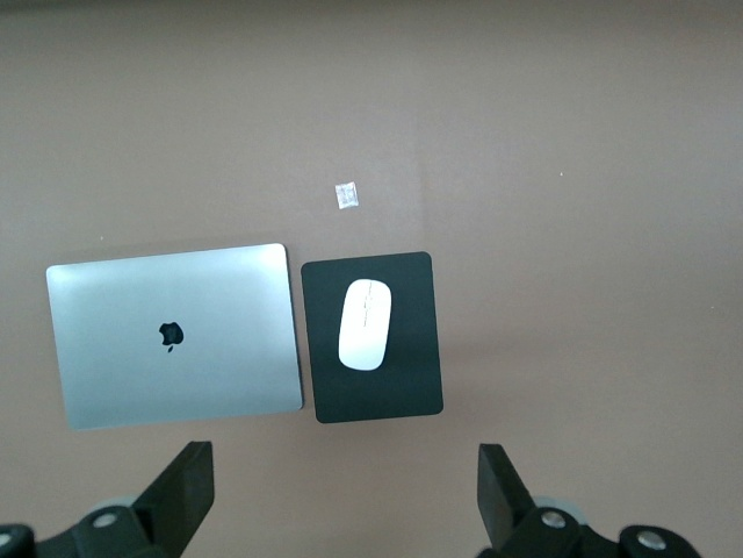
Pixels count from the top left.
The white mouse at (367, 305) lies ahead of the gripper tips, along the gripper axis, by 392 mm.
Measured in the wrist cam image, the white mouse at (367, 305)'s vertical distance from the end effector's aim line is 2 mm up.
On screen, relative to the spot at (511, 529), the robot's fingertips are higher.
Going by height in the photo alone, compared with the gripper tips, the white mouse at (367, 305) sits higher.
